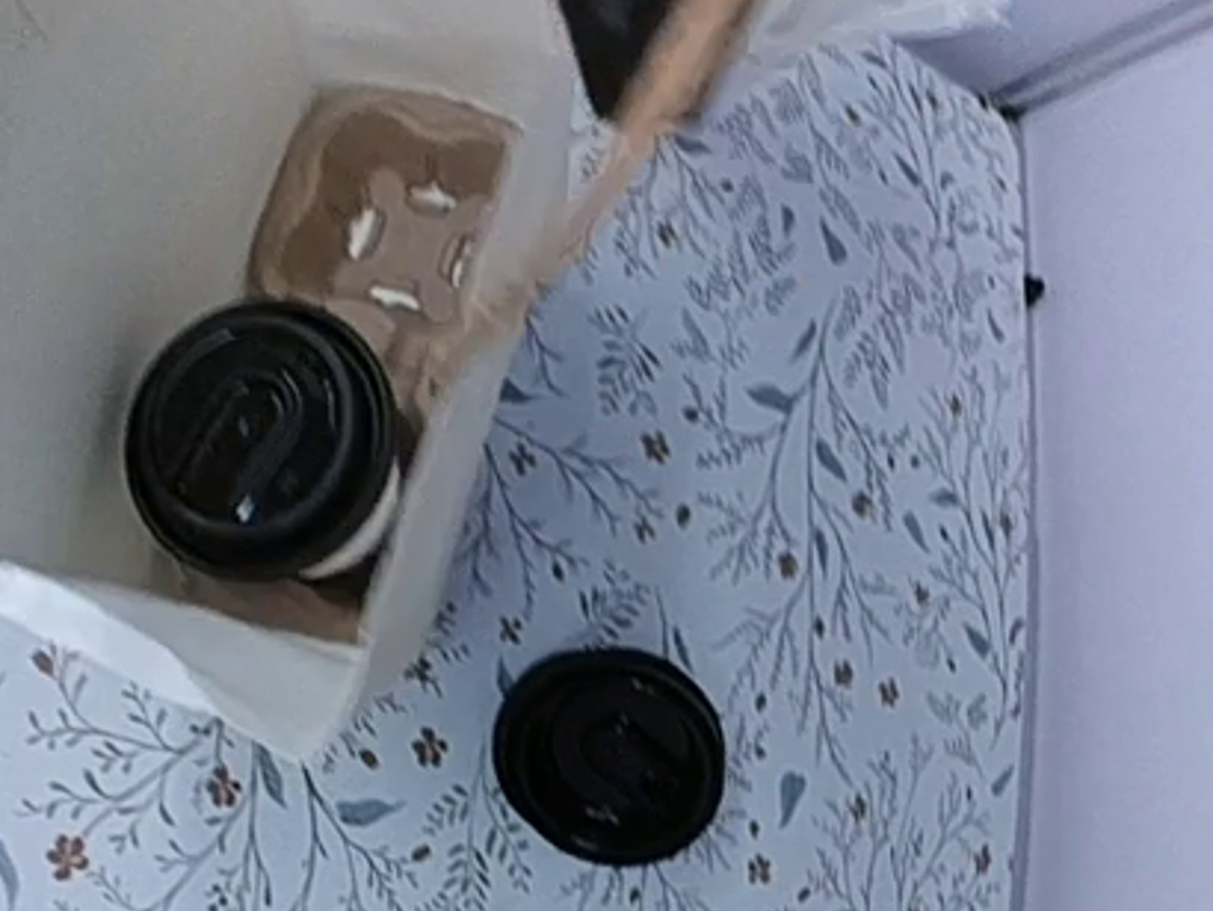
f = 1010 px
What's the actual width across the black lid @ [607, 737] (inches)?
3.6

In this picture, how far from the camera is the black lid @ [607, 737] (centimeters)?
40.7

